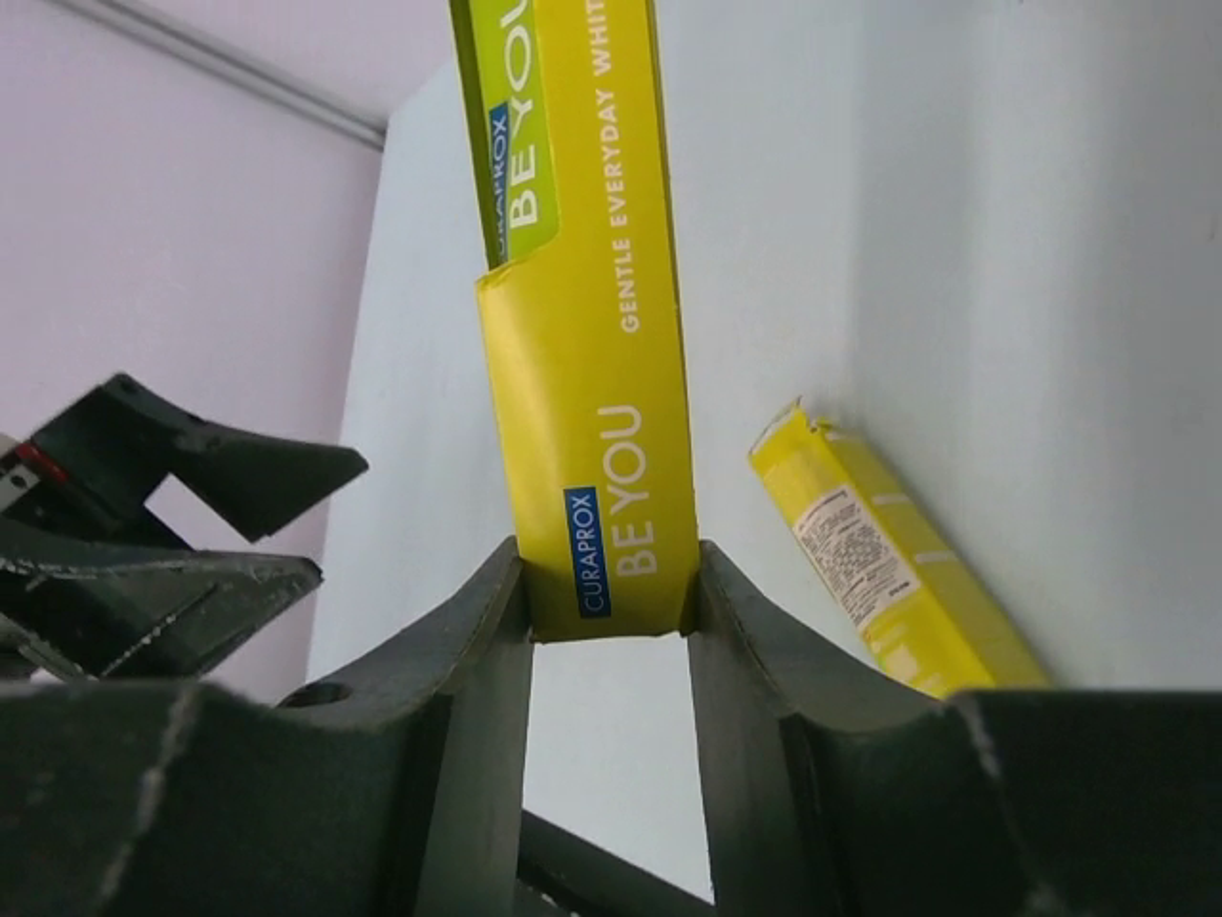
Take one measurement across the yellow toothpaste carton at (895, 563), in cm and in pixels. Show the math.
True size ≈ 4.8 cm
Edge pixels: (842, 606), (936, 531)
Size in the image = √((936 − 842)² + (606 − 531)²) = 120 px
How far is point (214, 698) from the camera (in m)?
0.039
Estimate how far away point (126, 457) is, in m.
0.336
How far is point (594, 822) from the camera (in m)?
0.439
